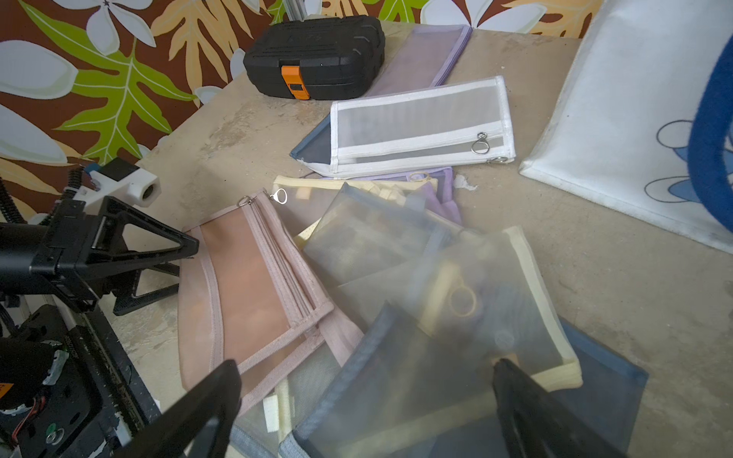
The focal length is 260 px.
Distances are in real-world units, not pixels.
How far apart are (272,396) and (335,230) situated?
0.471ft

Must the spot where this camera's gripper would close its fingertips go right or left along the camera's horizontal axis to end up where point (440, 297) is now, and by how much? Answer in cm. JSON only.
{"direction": "right", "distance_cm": 6.2}

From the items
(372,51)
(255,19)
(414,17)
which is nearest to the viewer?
(372,51)

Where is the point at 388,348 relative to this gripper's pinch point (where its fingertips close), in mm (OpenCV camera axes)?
(18, 40, 113)

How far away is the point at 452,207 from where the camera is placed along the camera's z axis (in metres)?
0.274

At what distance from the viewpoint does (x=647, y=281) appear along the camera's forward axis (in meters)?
0.225

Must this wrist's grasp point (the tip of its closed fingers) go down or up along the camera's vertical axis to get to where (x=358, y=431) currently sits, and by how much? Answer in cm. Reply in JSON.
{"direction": "down", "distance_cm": 9.3}

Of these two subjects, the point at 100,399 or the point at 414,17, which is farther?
the point at 414,17

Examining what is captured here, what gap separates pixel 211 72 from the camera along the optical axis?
0.589 m

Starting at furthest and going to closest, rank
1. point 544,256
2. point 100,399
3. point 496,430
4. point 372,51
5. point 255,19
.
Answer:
point 255,19 → point 372,51 → point 100,399 → point 544,256 → point 496,430

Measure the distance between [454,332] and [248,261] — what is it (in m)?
0.201

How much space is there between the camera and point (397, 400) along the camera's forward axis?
0.655ft

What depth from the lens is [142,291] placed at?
13.26 inches

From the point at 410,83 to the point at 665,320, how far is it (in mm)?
404

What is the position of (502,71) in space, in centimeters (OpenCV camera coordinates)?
(21.5, -22.8, 40.1)

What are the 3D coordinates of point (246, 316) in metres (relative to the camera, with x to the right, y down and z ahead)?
(-0.100, 0.069, 0.217)

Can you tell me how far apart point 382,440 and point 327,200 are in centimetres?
24.0

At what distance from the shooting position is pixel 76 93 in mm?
436

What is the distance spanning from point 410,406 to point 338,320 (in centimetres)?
8.3

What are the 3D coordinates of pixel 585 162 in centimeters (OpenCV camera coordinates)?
(21.7, -6.0, 25.2)

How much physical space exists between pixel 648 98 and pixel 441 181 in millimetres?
169

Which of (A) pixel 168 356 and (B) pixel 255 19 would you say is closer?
(A) pixel 168 356

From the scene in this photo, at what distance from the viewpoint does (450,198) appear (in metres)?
0.293

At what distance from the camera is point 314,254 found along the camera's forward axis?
0.260 meters

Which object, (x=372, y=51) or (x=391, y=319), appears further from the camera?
(x=372, y=51)

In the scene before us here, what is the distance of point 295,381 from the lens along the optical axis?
8.23 inches

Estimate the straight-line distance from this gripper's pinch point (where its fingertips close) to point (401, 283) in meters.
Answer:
0.129
